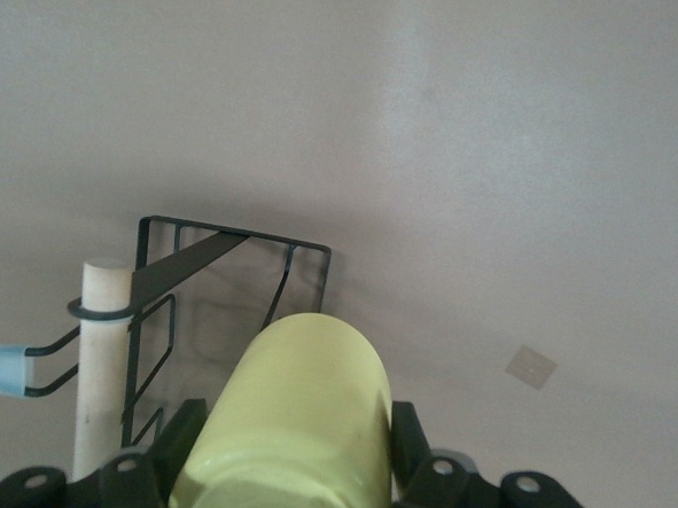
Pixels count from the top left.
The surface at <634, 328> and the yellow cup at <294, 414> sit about 282 millimeters from each other.
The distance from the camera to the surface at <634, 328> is 306 millimeters.
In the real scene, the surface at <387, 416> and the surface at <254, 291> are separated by 175 millimeters, point to point.
